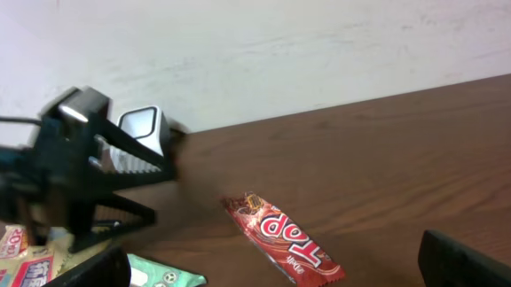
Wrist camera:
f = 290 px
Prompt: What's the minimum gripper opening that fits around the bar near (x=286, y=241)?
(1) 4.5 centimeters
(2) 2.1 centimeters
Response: (1)

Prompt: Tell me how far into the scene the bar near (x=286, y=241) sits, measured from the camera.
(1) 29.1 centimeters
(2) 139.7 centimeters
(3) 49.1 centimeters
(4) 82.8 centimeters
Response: (1)

